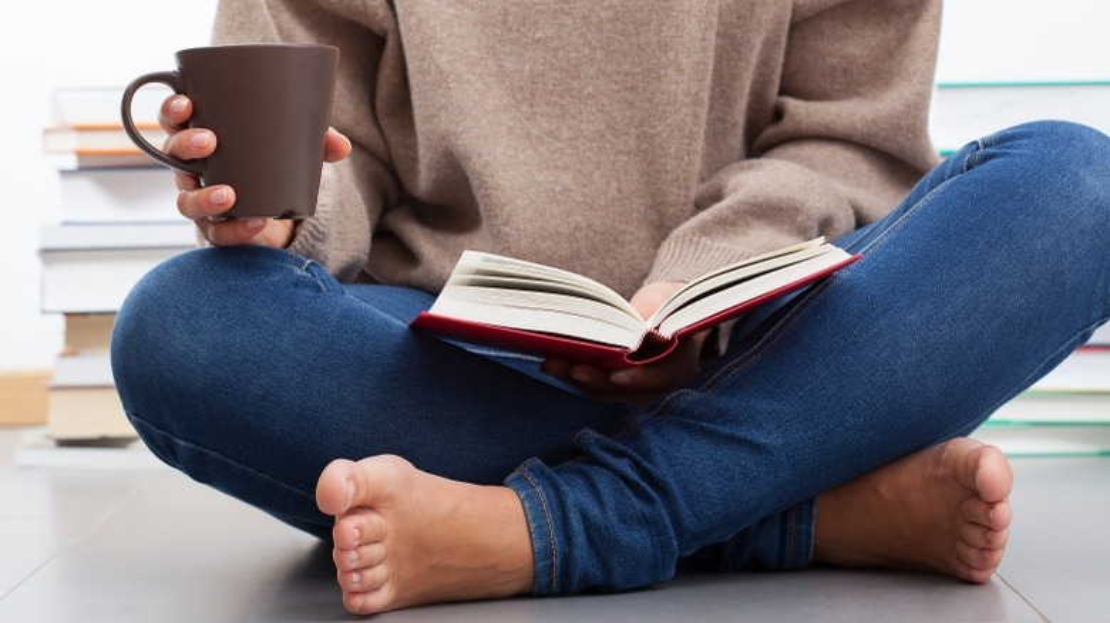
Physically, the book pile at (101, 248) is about 0.34 metres in length.
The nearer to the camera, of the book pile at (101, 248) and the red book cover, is the red book cover.
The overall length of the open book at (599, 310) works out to 0.26 metres.
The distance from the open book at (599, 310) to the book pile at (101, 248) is 0.94 metres.
